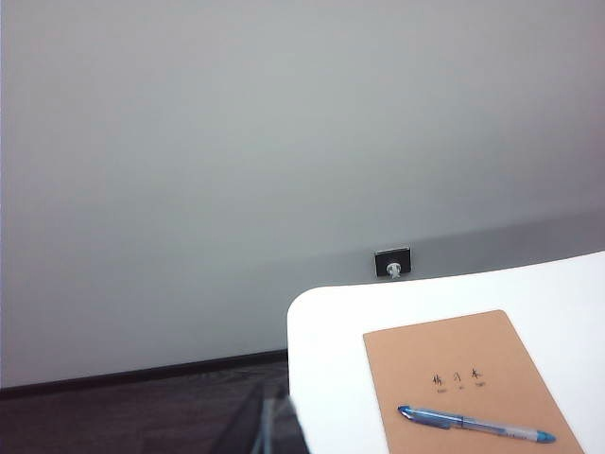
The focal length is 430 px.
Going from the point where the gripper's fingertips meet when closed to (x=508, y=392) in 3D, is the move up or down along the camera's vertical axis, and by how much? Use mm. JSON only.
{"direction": "down", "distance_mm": 141}

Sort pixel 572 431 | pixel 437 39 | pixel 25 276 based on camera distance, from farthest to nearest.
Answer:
pixel 25 276 → pixel 437 39 → pixel 572 431

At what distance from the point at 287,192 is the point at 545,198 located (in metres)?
0.584

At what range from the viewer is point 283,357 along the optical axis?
1.352 meters

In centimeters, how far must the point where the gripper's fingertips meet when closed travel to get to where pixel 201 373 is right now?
140.3

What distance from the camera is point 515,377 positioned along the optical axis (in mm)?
481

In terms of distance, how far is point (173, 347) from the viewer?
130.8 cm

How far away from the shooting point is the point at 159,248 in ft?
3.371

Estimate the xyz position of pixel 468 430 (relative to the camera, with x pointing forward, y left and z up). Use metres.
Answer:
(0.447, -0.163, -0.210)

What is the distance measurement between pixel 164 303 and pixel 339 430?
2.657ft

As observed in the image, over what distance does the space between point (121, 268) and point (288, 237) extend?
0.425 m

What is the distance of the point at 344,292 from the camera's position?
0.623 metres

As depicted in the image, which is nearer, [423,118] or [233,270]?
[423,118]

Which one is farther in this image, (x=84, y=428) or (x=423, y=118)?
(x=84, y=428)

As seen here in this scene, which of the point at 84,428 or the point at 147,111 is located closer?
the point at 147,111

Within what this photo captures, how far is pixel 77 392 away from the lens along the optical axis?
55.89 inches

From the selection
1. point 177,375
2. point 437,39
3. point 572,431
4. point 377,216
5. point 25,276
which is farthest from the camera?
point 177,375

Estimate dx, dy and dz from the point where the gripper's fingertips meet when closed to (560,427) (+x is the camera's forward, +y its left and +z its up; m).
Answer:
(0.338, -0.261, -0.164)

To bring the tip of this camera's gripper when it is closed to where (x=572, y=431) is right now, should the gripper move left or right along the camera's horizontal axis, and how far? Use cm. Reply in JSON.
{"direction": "right", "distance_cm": 27.2}

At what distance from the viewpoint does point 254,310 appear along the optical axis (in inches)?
47.43

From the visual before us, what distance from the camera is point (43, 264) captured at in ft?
3.423

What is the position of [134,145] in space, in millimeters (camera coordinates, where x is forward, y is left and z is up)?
(842, 344, 162)

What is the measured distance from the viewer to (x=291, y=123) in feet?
2.712

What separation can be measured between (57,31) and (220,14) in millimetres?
268

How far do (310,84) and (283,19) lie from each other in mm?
119

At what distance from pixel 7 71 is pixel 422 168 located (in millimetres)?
791

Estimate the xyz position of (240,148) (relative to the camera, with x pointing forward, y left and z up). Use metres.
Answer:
(0.856, 0.140, 0.160)
